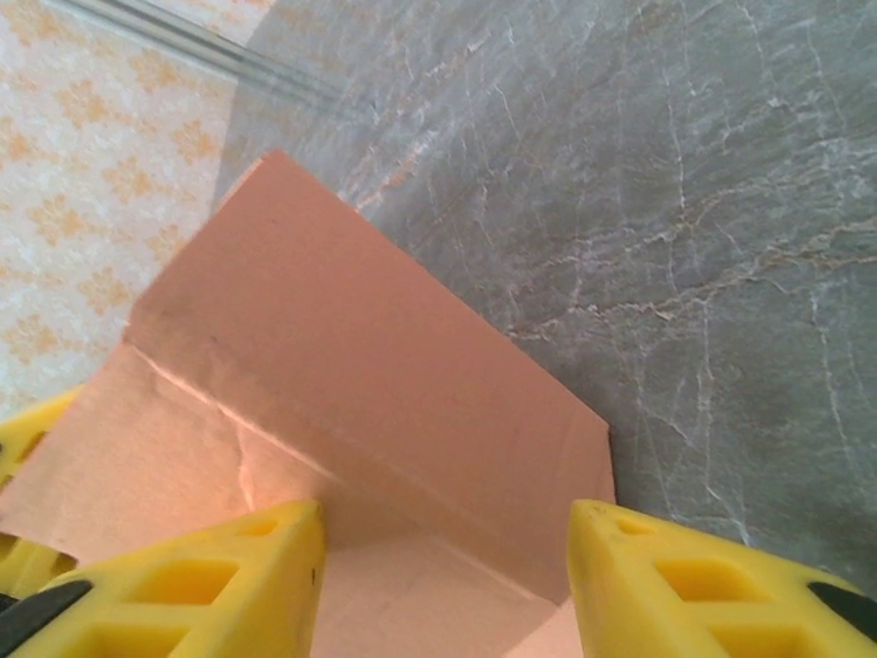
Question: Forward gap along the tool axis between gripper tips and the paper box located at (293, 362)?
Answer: Still 0.7 cm.

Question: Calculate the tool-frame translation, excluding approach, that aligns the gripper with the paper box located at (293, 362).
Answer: You'd move 2.5 cm to the left and 2.9 cm up.

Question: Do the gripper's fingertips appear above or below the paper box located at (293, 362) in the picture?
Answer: The gripper's fingertips appear below the paper box located at (293, 362) in the picture.

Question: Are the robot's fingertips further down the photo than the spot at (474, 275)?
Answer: Yes.

